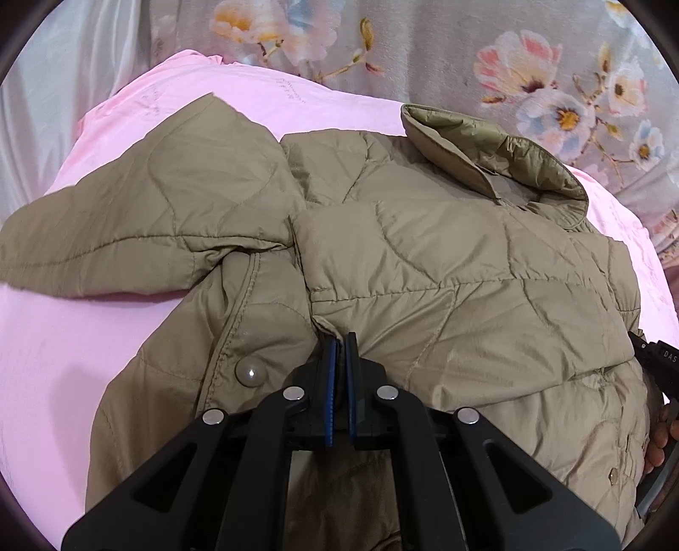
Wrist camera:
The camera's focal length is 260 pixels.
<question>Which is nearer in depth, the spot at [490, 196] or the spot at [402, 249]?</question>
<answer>the spot at [402, 249]</answer>
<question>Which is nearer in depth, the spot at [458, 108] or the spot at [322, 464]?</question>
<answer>the spot at [322, 464]</answer>
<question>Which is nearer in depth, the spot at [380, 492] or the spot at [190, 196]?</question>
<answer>the spot at [380, 492]</answer>
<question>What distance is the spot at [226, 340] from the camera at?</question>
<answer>around 4.2 inches</answer>
